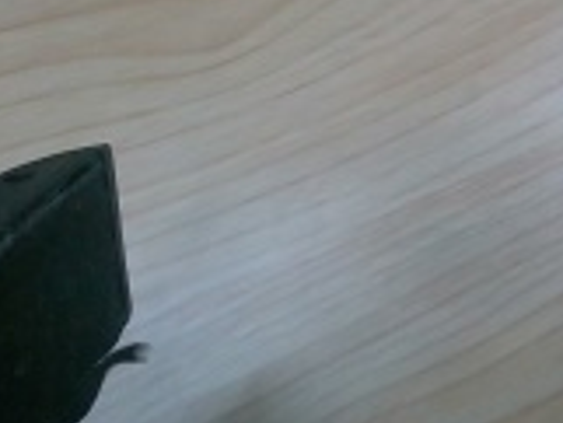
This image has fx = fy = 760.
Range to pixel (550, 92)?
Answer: 134 millimeters
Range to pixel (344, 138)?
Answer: 137 millimeters
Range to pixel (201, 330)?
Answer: 124 millimeters
